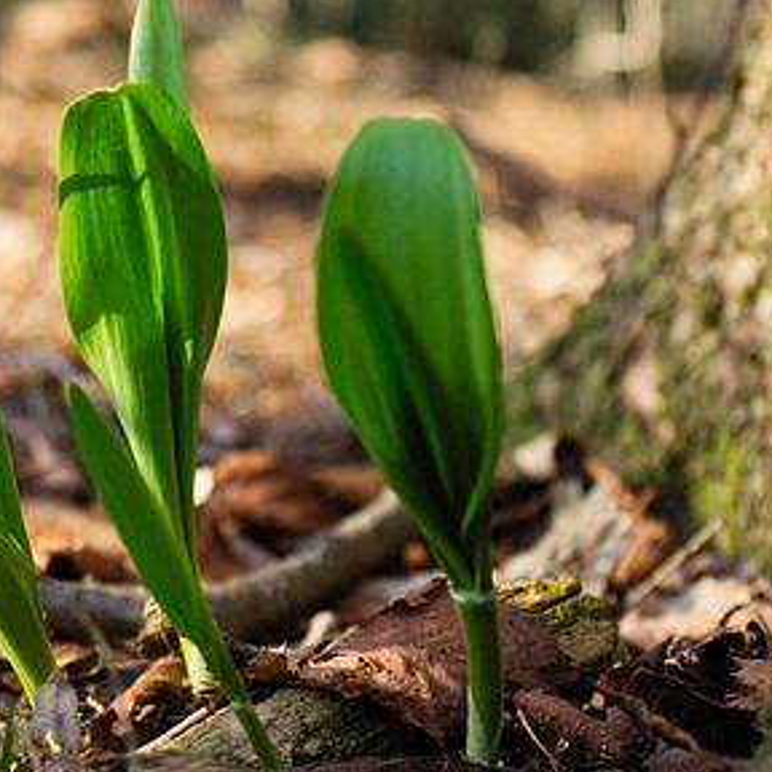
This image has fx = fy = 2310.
Taking its longest dimension, the unfurled green leaf @ (422,360) measures about 111 millimetres.
A ruler laid along the plant stem @ (481,671) would read about 31 millimetres.
The range from the camera to the plant stem @ (481,671) is 431 millimetres.
The estimated width of the unfurled green leaf @ (422,360) is 29 millimetres.
The plant stem @ (481,671) lies at a distance from the unfurled green leaf @ (422,360) of about 69 millimetres.
